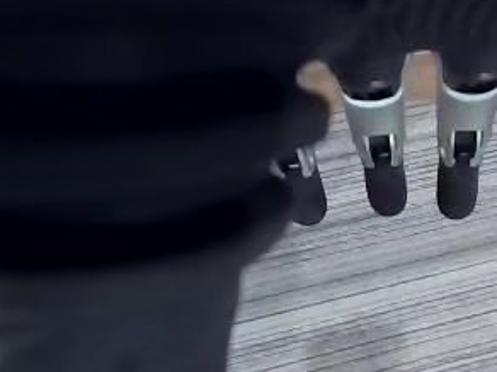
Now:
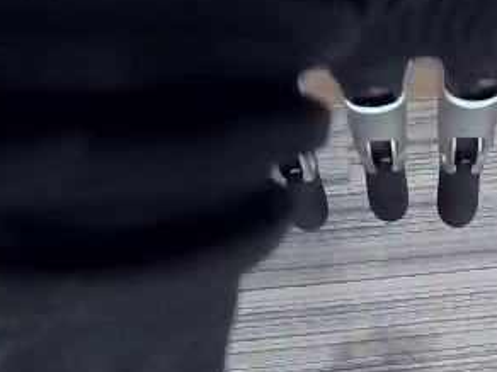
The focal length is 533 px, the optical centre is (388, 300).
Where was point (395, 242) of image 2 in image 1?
[333, 262]
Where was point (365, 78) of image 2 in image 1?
on the gripper
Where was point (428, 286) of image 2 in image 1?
[370, 304]
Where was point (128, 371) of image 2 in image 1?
on the gripper
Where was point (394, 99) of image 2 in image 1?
on the gripper
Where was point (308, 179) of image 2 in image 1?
on the gripper
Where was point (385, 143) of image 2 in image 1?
on the gripper
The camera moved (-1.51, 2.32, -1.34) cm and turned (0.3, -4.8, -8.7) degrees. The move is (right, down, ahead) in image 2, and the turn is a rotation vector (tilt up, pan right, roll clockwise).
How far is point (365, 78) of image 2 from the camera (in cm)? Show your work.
Same point in image 1: it moves with the camera, so can't triangulate
Estimated depth: about 12.7 cm
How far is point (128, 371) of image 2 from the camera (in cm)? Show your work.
Same point in image 1: it moves with the camera, so can't triangulate
Estimated depth: about 7.3 cm
